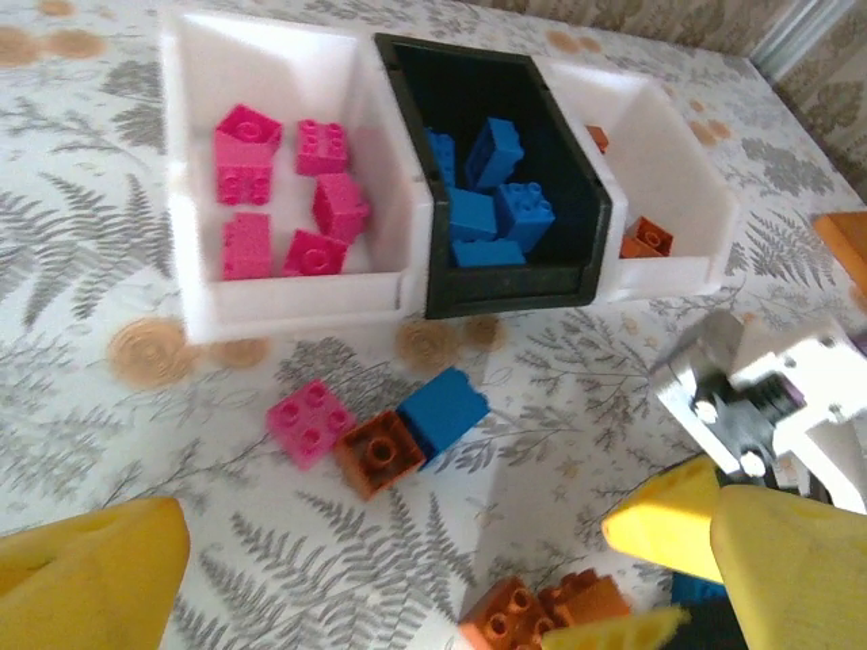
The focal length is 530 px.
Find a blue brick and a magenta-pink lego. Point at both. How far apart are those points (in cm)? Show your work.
Blue brick: pixel (443, 409), depth ~ 26.6 cm
Magenta-pink lego: pixel (312, 419), depth ~ 25.2 cm
Difference across the image ~ 6.3 cm
Depth difference = 26.6 - 25.2 = 1.4 cm
Distance = sqrt(difference across the image**2 + depth difference**2) = sqrt(6.3**2 + 1.4**2) = 6.5 cm
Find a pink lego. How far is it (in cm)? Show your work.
Pixel: (248, 136)
Edges: (214, 154), (274, 154)
Apparent size = 274 - 214 = 60 px
True size ~ 3.3 cm
Depth = focal length * true size / apparent size = 530 * 3.3 / 60 = 29.1 cm
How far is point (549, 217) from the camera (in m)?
0.353
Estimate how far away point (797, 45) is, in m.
0.714
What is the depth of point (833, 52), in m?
0.694
